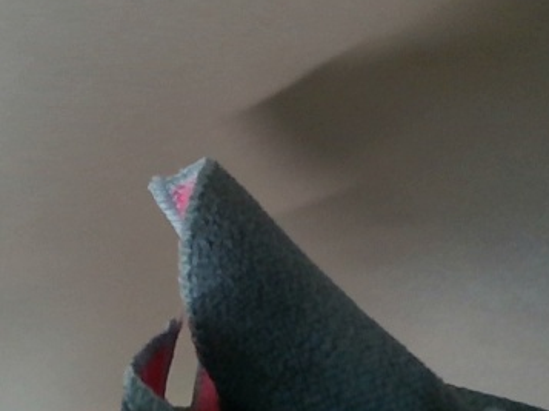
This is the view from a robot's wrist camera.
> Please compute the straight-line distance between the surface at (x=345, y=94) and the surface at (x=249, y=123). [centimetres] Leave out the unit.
3.7
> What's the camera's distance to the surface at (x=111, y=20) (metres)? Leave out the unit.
0.202
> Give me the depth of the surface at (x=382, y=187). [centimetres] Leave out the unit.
22.7
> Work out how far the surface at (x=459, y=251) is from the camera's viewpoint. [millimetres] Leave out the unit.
241
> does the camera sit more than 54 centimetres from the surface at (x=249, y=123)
No
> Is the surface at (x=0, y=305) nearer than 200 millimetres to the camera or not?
No
